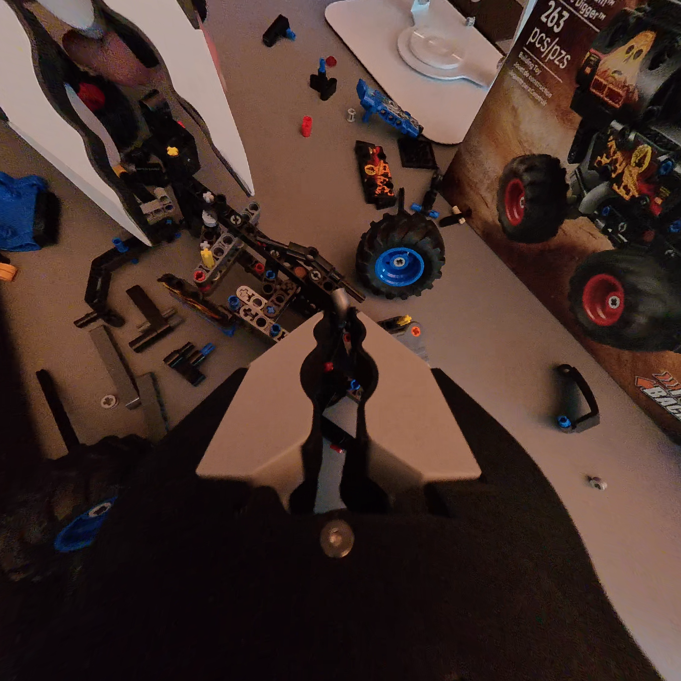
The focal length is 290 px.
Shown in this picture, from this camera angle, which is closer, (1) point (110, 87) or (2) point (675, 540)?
(2) point (675, 540)

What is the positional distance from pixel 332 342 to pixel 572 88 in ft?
0.59

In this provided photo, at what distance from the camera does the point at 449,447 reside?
0.228 feet

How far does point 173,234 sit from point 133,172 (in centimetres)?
5.8

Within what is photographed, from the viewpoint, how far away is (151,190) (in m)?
0.21

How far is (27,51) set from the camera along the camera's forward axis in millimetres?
111

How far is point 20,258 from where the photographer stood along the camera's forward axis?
182 mm

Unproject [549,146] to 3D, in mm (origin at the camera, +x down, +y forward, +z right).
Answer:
(-115, 169, 123)

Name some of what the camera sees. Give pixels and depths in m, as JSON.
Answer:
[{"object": "tabletop", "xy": [497, 387], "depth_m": 0.198}]

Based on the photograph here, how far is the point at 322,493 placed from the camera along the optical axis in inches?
6.39

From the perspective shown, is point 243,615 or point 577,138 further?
point 577,138

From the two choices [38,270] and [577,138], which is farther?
[38,270]

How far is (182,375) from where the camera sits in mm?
173

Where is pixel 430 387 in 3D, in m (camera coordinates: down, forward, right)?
(0.014, 0.087, 0.028)

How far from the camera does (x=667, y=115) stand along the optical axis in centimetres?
12.8

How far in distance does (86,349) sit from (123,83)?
6.28 inches

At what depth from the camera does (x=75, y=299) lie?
178mm

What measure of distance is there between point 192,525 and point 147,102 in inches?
7.37
